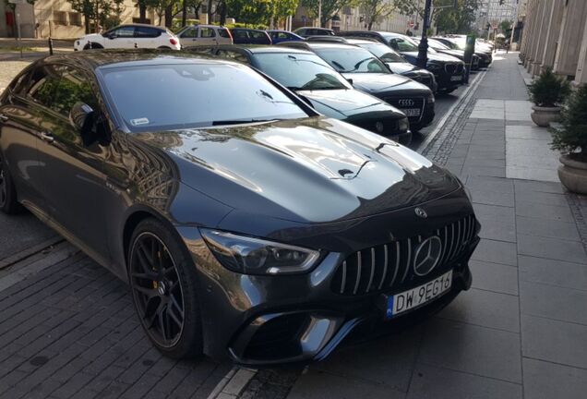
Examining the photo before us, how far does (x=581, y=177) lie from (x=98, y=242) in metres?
5.26

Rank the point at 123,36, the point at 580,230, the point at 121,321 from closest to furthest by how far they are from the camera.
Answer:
the point at 121,321
the point at 580,230
the point at 123,36

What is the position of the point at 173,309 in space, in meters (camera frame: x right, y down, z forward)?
(-0.64, 0.58, 2.95)

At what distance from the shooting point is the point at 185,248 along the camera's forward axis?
274 centimetres

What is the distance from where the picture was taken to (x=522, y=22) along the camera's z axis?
63.4 metres

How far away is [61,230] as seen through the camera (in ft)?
13.6

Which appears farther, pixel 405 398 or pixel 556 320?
pixel 556 320

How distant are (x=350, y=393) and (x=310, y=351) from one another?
1.42ft

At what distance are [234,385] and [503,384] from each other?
1402mm

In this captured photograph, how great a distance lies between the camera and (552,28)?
20250 mm

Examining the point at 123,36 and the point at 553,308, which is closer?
the point at 553,308

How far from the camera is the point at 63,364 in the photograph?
9.97 feet

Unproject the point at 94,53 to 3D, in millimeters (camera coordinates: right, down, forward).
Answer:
(-1582, -1163, 4434)

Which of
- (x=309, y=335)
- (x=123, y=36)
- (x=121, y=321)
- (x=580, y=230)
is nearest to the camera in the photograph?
(x=309, y=335)

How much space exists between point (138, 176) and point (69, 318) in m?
1.11

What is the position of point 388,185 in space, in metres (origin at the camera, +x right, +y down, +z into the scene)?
(0.52, -0.08, 3.08)

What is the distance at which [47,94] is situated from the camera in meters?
4.40

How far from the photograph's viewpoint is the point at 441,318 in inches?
140

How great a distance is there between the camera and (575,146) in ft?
20.8

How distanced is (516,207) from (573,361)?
3.07m

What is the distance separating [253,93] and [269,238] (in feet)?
6.72

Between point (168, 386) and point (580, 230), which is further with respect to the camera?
point (580, 230)

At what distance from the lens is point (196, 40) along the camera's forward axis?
84.9ft
